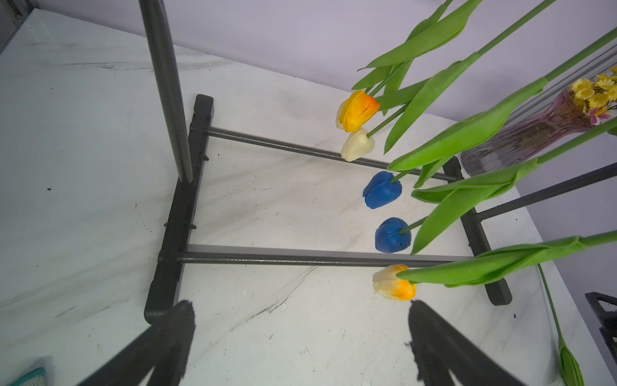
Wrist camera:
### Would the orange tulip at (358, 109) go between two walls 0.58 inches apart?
no

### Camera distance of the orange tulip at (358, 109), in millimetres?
I'd estimate 242 millimetres.

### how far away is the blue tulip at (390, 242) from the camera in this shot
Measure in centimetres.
Maybe 24.6 centimetres.

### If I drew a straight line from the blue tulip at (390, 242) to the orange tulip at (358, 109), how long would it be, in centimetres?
14.5 centimetres

